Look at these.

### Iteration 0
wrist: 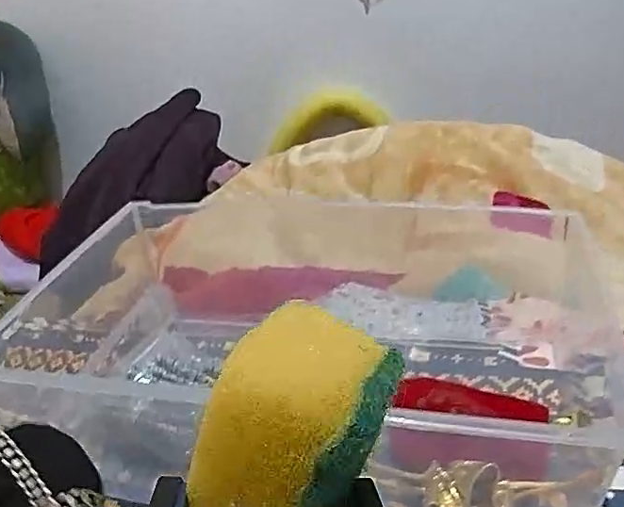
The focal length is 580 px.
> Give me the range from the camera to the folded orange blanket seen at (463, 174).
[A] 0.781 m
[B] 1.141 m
A

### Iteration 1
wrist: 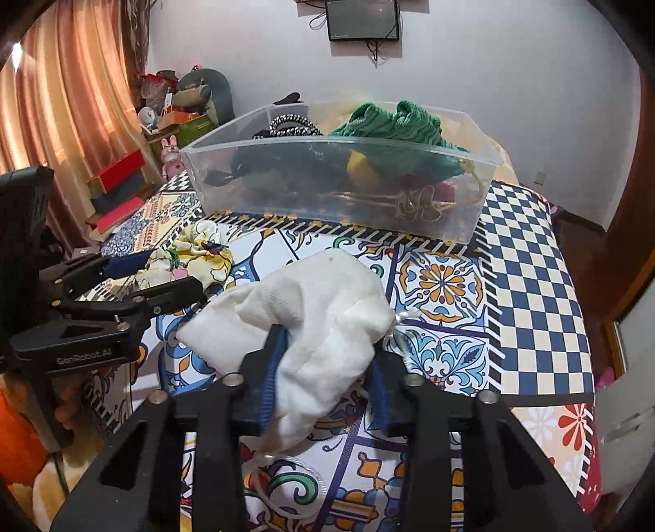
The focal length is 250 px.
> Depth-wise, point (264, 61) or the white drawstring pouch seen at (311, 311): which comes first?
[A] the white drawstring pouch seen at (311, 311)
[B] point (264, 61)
A
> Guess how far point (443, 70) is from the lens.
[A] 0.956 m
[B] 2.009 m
A
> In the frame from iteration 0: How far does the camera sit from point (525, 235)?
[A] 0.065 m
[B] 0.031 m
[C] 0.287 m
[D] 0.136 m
C
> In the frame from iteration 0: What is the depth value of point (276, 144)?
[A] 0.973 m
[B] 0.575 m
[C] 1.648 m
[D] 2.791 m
C
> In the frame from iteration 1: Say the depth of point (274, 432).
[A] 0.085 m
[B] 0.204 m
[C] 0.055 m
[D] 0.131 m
A
